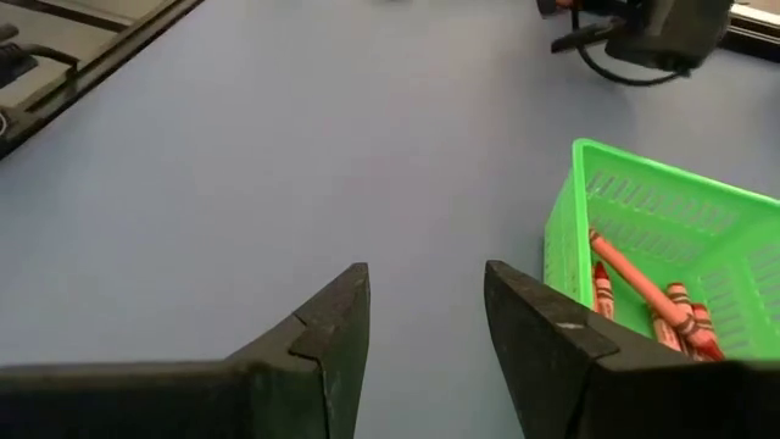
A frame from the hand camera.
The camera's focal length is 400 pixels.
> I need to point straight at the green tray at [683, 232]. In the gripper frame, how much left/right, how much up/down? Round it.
It's 0.15 m right and 0.03 m down.
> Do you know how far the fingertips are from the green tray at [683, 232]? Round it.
The green tray at [683, 232] is 0.18 m away.
